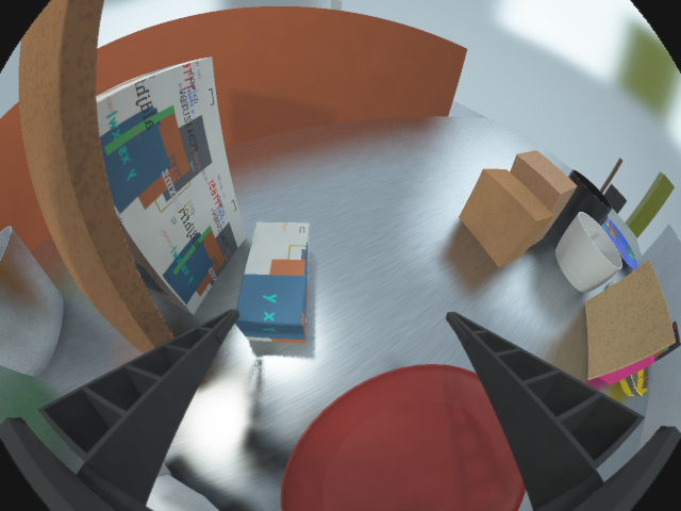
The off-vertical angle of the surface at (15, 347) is 5 deg.
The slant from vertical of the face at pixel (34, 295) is 5 deg.
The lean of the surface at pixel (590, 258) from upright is 2 deg.
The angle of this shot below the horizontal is 51 deg.
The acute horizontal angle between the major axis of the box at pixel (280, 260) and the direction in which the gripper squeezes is 87 deg.
